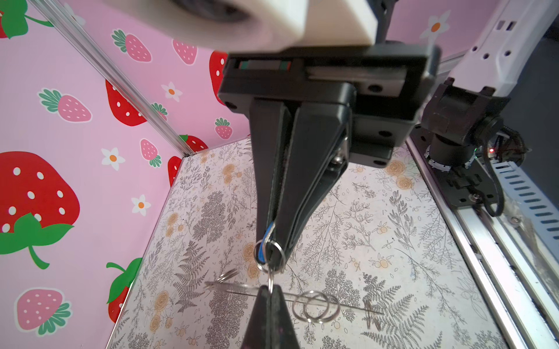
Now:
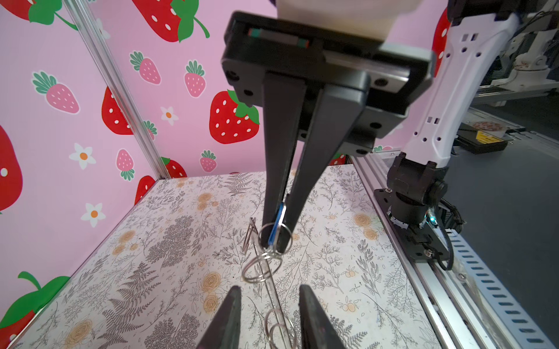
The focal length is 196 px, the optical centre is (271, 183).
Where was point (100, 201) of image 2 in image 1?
[141, 193]
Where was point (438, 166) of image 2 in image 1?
[496, 93]
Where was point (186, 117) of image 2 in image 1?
[189, 90]
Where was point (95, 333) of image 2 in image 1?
[173, 300]
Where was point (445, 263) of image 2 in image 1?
[494, 206]
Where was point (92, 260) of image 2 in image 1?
[153, 243]
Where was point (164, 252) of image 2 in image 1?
[205, 229]
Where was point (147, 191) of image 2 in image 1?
[177, 172]
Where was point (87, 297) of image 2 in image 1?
[158, 274]
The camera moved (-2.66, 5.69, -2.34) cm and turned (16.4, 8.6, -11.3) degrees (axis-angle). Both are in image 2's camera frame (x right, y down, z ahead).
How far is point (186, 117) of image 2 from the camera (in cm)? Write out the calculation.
Match in image 1: (189, 90)
Lens distortion: small
Corrected for the turn = (189, 90) rotated by (-16.4, -8.6, 11.3) degrees = (177, 132)
Disparity in y = 132 - 117 = 15 px
Pixels from centre = 132 - 183 = -51 px
Depth = (focal length * move down - pixels from centre * move ahead) / disparity = (196 * 5.69 - (-51) * (-2.34)) / 15 = (1115.24 - 119.34) / 15 = 995.9 / 15 = 66.4 cm
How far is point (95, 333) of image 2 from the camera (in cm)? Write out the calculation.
Match in image 1: (173, 300)
Lens distortion: small, but non-square pixels can throw off triangulation
Estimated depth: about 34.7 cm
